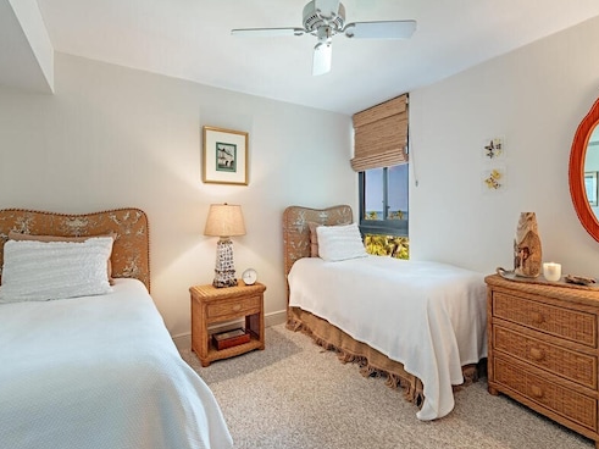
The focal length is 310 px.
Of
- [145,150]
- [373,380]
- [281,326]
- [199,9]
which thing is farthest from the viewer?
[281,326]

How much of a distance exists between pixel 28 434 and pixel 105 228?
181 centimetres

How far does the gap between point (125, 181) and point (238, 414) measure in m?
1.99

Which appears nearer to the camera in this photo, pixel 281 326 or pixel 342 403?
pixel 342 403

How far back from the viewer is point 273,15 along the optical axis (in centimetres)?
185

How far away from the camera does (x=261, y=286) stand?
9.02 ft

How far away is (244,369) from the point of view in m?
2.46

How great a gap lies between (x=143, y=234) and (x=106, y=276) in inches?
21.3

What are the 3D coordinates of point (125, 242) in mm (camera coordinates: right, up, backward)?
(-1373, -133, -2604)

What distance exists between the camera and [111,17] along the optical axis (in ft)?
6.44

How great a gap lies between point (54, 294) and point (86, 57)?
181 cm

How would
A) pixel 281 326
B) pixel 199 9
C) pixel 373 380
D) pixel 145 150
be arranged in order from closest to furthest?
1. pixel 199 9
2. pixel 373 380
3. pixel 145 150
4. pixel 281 326

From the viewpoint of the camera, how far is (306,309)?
9.76 ft

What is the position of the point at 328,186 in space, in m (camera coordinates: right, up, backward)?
(0.37, 0.47, -3.70)

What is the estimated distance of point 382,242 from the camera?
3.73 metres

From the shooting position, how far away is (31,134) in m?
2.41

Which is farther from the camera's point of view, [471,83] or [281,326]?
[281,326]

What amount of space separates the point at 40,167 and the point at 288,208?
2.03 meters

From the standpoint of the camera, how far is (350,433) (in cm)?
171

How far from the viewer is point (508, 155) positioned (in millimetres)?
2282

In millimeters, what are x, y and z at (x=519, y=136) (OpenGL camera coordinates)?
(1677, 675, -2203)

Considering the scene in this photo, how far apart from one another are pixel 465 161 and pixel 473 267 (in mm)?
932

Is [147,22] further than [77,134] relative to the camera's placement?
No
